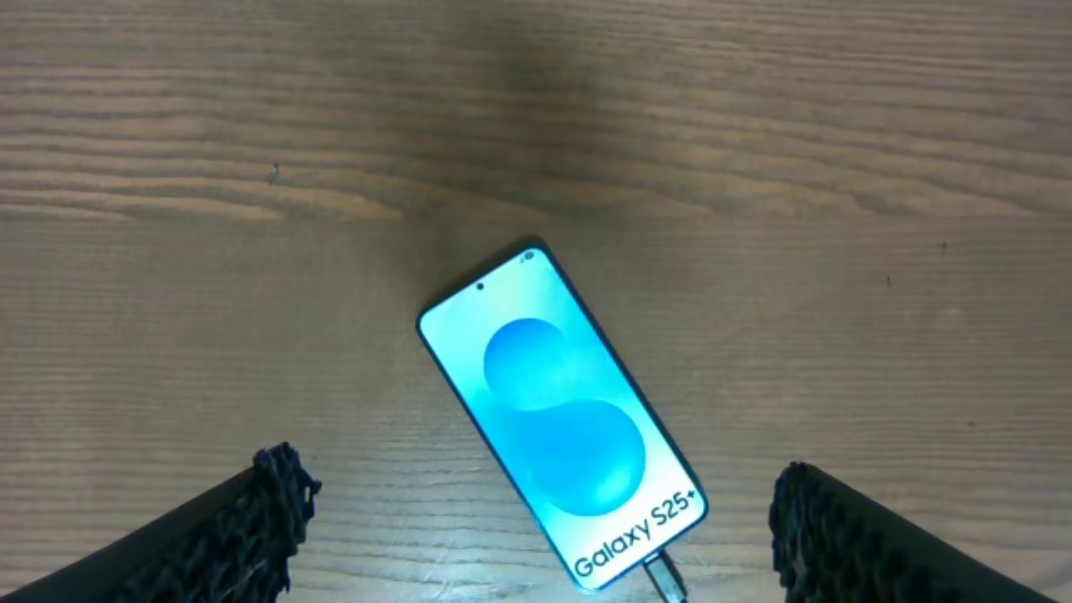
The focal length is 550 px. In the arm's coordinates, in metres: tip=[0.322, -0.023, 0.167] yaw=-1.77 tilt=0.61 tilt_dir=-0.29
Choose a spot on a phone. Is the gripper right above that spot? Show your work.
Phone: at (587, 453)
Going straight down, the gripper lands at: (514, 424)
Offset right in the picture ≈ 0.034 m
Offset up in the picture ≈ -0.013 m
Picture right, in the arm's axes = (cos(yaw), sin(yaw)) = (cos(-1.77), sin(-1.77)) = (-0.198, -0.980)
Picture up, in the arm's axes = (-sin(yaw), cos(yaw)) = (0.980, -0.198)
Move = offset right * picture right + offset up * picture up = 0.034 * (-0.198, -0.980) + (-0.013) * (0.980, -0.198) = (-0.019, -0.031) m
New position = tip + move = (0.322, -0.023) + (-0.019, -0.031) = (0.303, -0.054) m
Length of the move = sqrt((-0.019)^2 + (-0.031)^2) = 0.036 m
Lined up (within 0.02 m)? 0.036 >= 0.02, so no
